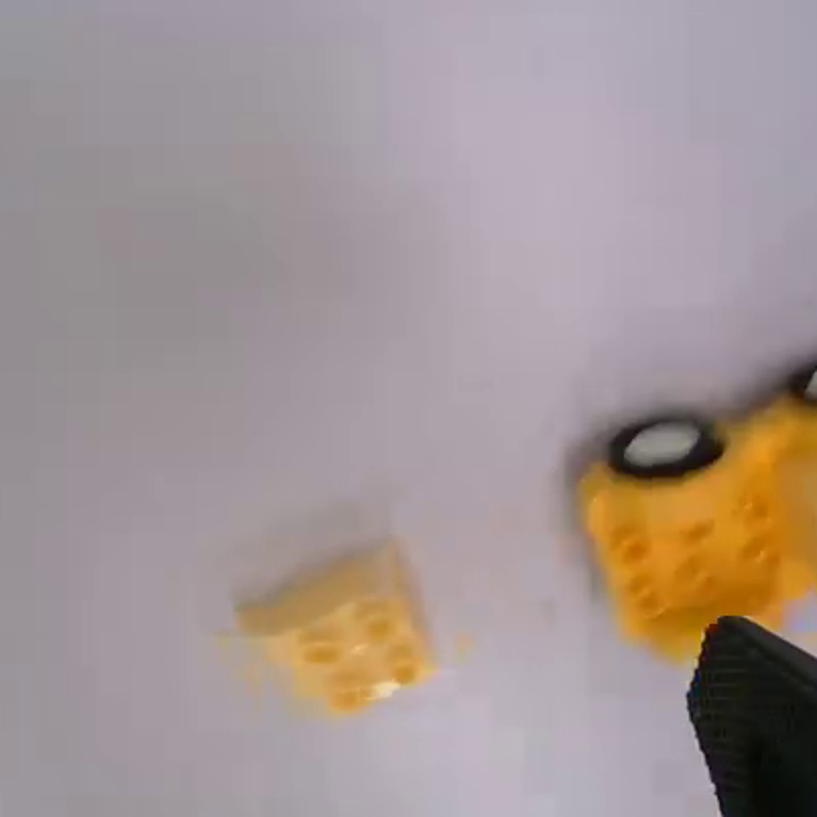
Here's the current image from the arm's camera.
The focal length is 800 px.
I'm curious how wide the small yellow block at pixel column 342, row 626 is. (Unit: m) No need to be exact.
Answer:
0.04
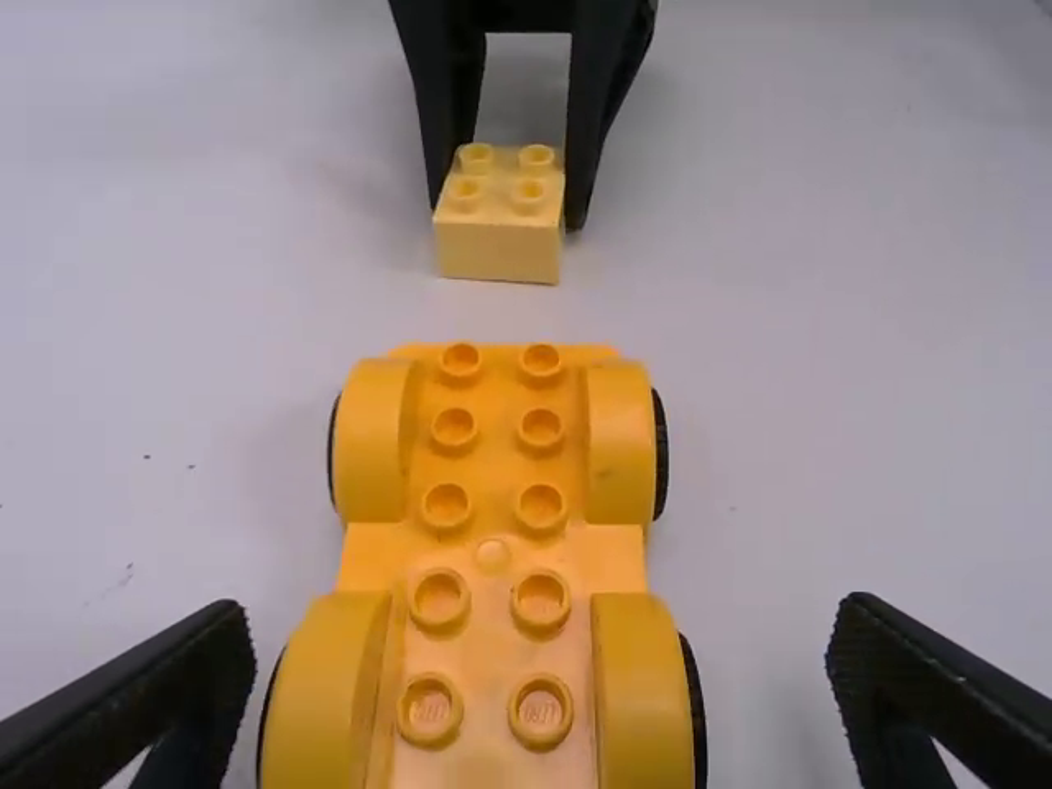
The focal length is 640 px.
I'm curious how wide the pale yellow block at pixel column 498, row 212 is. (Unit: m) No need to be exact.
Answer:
0.03
